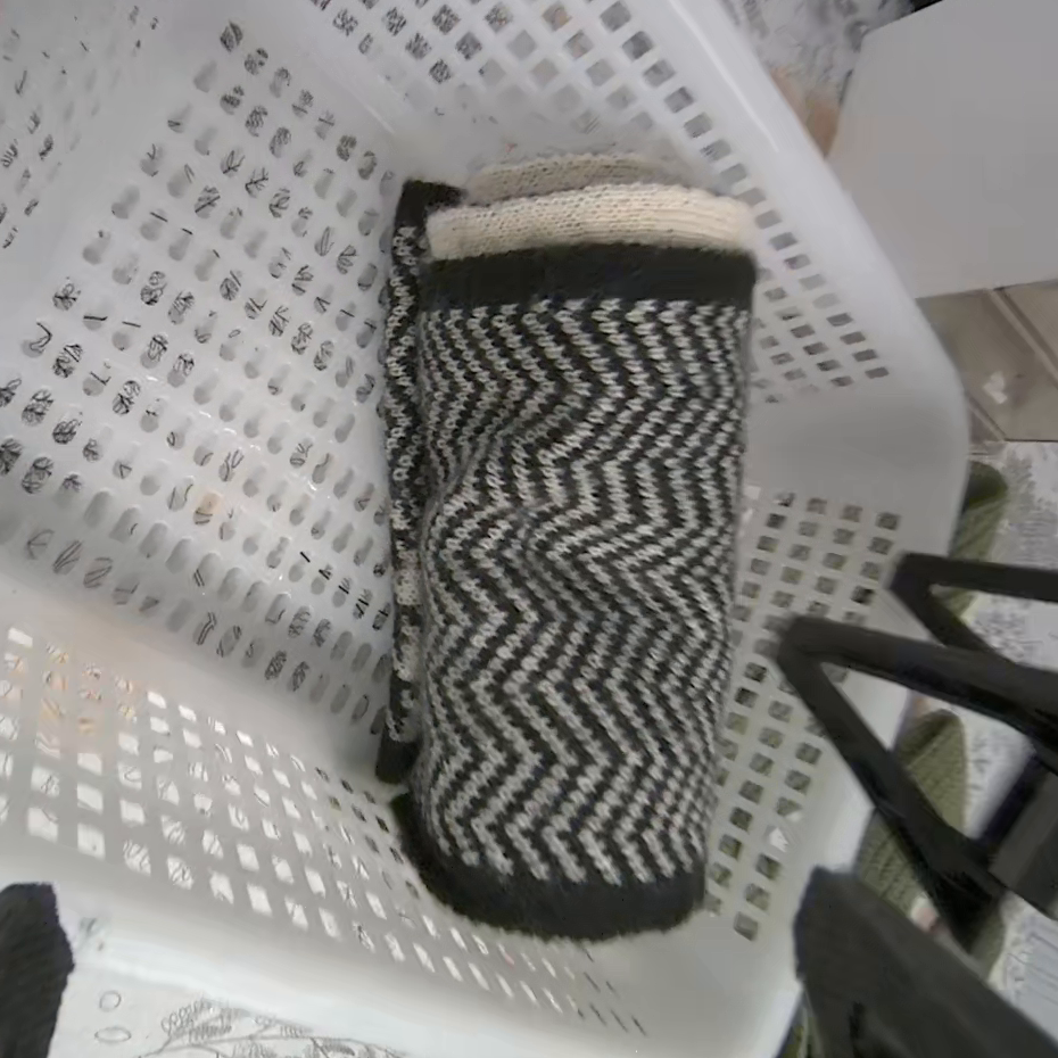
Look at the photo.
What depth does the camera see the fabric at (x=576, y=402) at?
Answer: The fabric at (x=576, y=402) sits about 231 millimeters away.
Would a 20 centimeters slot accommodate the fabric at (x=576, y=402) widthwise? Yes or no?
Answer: Yes.
